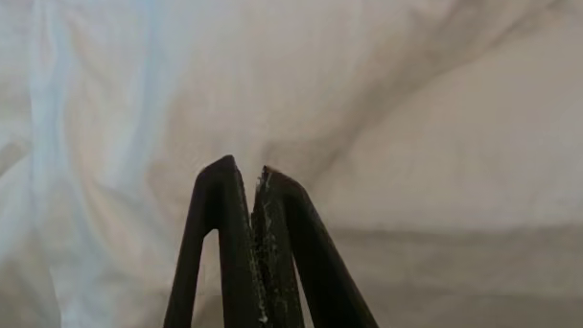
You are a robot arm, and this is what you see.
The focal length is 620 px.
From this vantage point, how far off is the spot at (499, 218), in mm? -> 427 mm
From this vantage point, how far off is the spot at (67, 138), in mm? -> 346 mm
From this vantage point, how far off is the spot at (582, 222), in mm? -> 431 mm
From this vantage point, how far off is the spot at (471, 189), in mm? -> 428 mm
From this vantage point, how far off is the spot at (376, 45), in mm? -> 379 mm
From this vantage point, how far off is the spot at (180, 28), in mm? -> 372 mm
